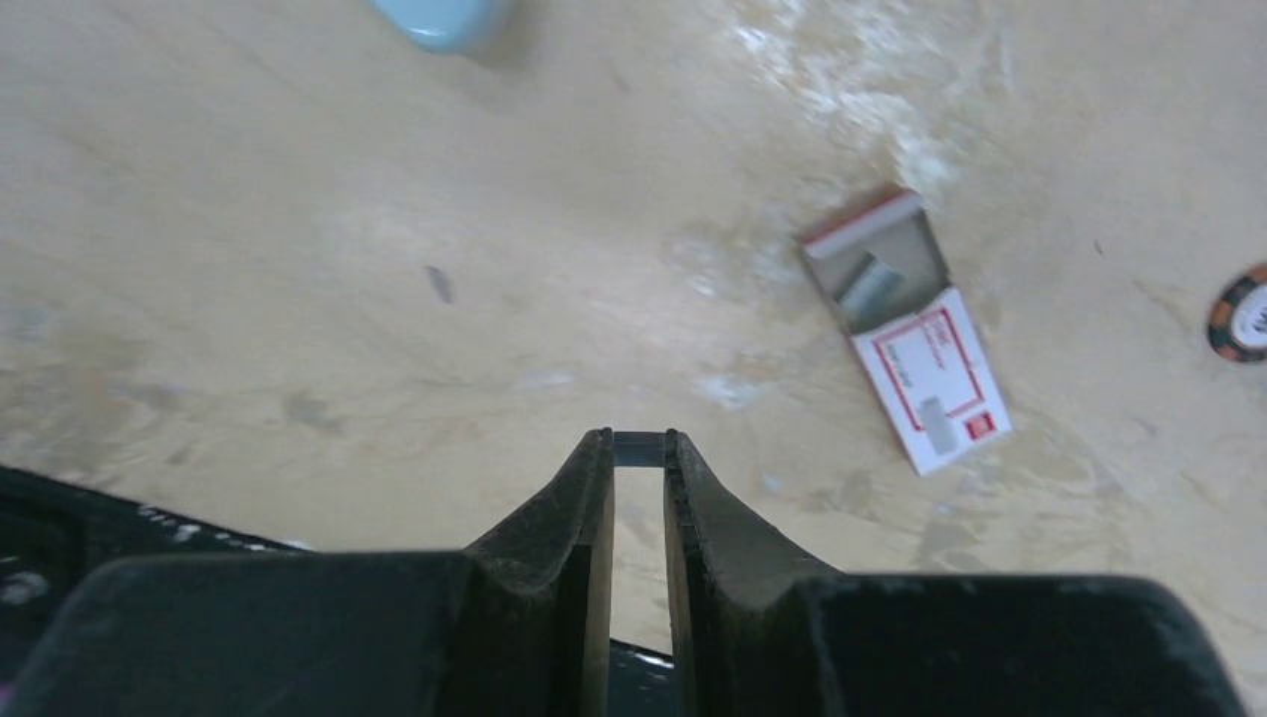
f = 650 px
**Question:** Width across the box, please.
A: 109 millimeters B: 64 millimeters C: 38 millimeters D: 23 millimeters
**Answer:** C

